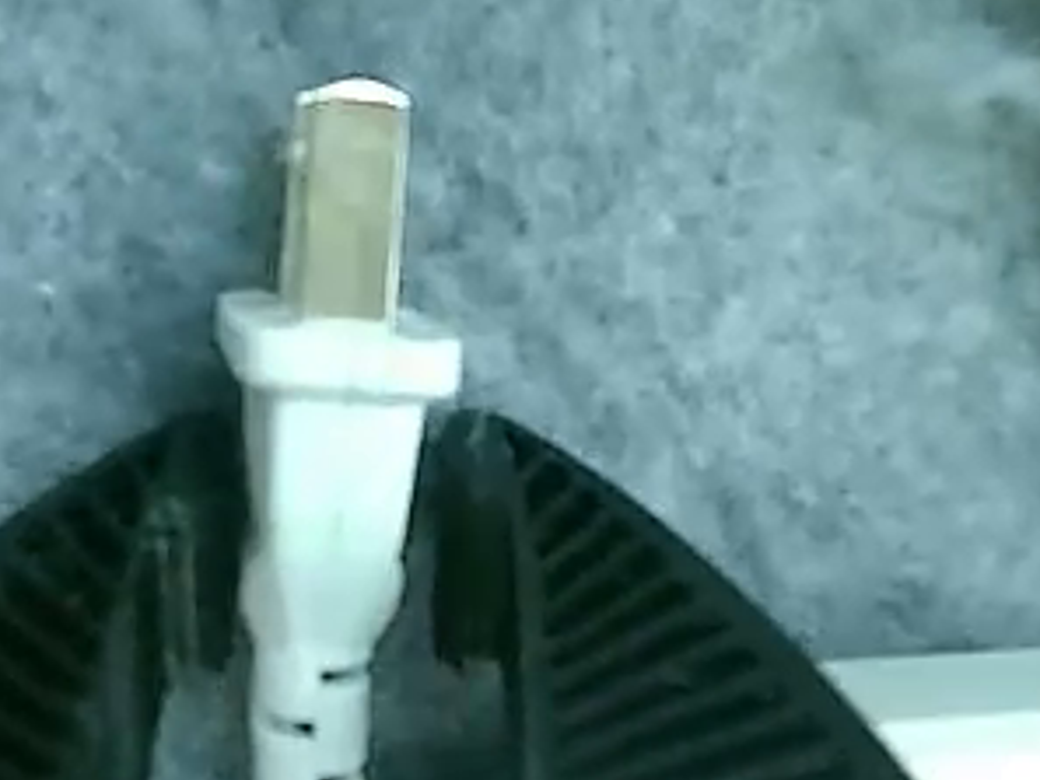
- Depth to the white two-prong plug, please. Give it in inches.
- around 4.2 in
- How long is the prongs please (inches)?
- around 0.6 in
